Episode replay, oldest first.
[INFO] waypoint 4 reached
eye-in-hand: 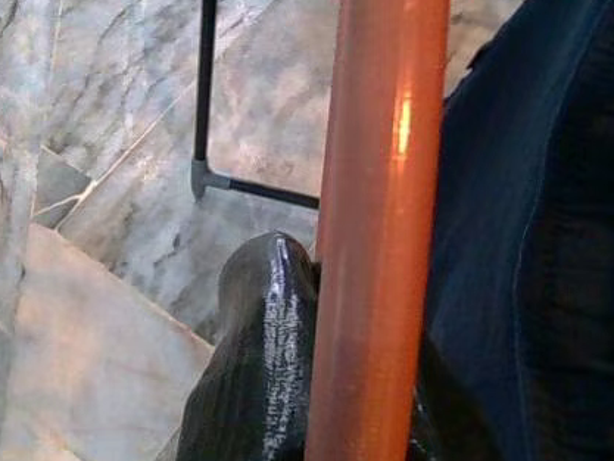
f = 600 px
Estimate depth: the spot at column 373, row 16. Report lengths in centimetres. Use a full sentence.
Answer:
From the lens, the spot at column 373, row 16 is about 6.0 cm away.
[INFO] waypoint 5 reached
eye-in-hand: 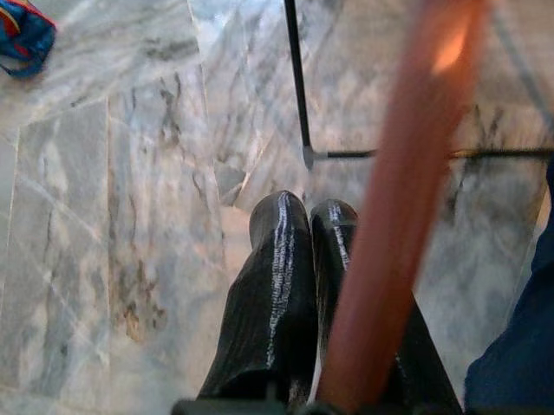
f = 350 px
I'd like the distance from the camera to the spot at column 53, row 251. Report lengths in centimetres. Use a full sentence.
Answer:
In this image, the depth of the spot at column 53, row 251 is roughly 92.5 cm.
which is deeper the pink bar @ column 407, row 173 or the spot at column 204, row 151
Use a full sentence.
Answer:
Comparing the spot at column 204, row 151 and the pink bar @ column 407, row 173, the more distant object is the spot at column 204, row 151.
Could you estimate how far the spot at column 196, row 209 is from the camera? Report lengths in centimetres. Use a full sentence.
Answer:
The z-distance from the camera to the spot at column 196, row 209 is 86.2 cm.
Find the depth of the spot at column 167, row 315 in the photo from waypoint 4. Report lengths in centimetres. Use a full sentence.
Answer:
The spot at column 167, row 315 in the photo from waypoint 4 lies at roughly 77.7 cm from the camera.
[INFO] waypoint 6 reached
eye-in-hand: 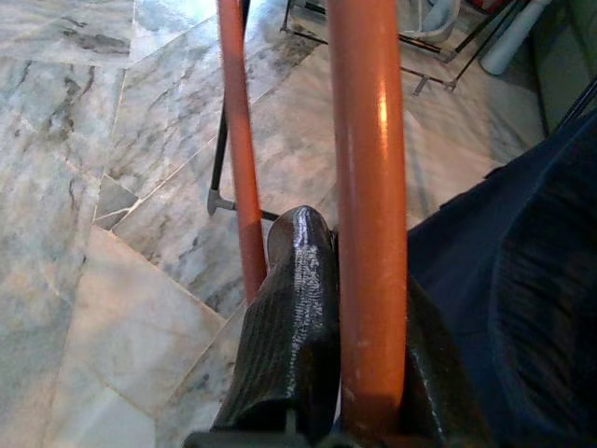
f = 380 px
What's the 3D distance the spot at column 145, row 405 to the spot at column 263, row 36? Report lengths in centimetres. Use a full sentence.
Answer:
The real-world distance between the spot at column 145, row 405 and the spot at column 263, row 36 is approximately 98.7 cm.
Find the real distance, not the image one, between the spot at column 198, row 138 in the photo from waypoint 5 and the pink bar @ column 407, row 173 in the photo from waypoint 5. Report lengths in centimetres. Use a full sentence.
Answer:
The Euclidean distance from the spot at column 198, row 138 in the photo from waypoint 5 to the pink bar @ column 407, row 173 in the photo from waypoint 5 measures 89.1 cm.
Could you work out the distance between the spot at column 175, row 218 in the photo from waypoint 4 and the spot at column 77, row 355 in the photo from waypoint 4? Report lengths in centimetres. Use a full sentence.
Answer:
Measured in 3D, the distance from the spot at column 175, row 218 in the photo from waypoint 4 to the spot at column 77, row 355 in the photo from waypoint 4 is 22.8 cm.
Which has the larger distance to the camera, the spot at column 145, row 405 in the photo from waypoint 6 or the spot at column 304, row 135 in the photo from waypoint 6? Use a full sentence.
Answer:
Of the spot at column 145, row 405 in the photo from waypoint 6 and the spot at column 304, row 135 in the photo from waypoint 6, the camera is farther from the spot at column 304, row 135 in the photo from waypoint 6.
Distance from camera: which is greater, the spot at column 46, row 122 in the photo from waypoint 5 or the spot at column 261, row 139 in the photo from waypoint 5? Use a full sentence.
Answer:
Comparing the spot at column 46, row 122 in the photo from waypoint 5 with the spot at column 261, row 139 in the photo from waypoint 5, the object at greater depth is the spot at column 46, row 122 in the photo from waypoint 5.
